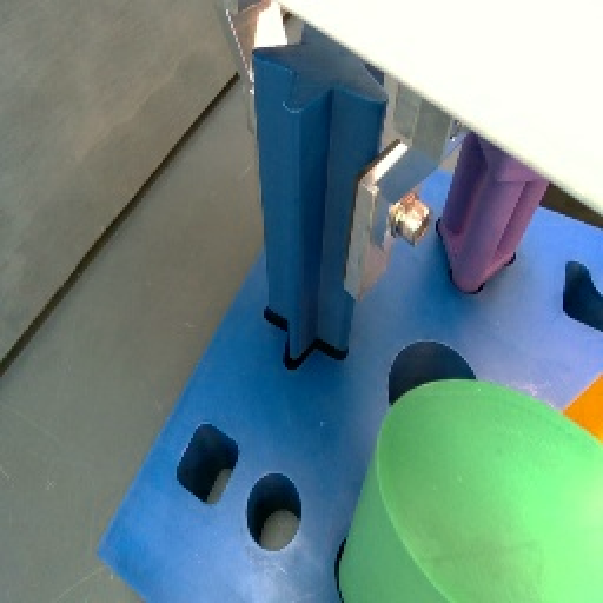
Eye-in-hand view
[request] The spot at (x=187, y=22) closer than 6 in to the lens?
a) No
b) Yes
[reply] a
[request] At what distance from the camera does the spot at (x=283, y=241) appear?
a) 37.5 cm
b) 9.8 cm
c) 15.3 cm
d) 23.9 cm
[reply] c
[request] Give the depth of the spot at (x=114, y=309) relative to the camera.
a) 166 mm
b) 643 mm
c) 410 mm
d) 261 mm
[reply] d
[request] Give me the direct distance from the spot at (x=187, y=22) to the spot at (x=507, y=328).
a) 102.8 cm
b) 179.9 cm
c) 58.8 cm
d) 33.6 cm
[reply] d
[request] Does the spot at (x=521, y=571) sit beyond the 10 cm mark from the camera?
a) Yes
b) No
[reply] b
